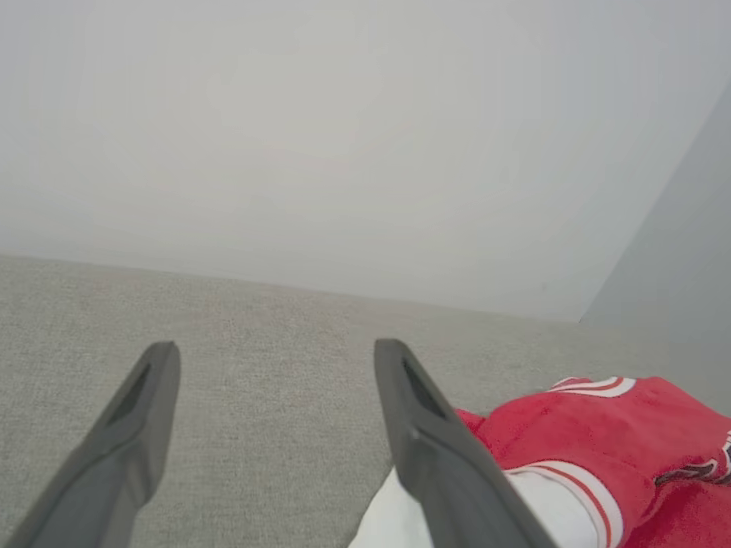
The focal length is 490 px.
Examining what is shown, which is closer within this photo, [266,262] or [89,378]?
[89,378]

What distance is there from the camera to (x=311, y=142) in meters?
0.551

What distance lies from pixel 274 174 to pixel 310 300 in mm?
209

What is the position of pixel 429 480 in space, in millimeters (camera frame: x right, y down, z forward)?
(9, 31, 75)

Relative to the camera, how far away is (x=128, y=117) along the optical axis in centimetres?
47.0

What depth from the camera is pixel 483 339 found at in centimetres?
42.4

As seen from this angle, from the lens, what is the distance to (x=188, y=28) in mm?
447

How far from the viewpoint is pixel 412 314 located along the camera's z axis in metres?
0.432

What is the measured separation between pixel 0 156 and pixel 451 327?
1.544ft

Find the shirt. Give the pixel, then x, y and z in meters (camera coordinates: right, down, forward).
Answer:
[696,526], at (0.155, 0.120, 0.252)

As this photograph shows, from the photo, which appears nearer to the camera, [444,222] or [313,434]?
[313,434]

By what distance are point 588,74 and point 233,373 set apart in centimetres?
55.3

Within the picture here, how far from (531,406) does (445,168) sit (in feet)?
1.264

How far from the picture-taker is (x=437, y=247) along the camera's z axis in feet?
2.253

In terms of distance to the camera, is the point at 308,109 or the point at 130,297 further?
the point at 308,109

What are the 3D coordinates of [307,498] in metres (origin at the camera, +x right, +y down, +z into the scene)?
(-0.028, 0.108, 0.234)

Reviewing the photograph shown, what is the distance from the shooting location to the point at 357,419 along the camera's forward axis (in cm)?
29.1

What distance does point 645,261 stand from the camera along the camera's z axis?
2.682ft
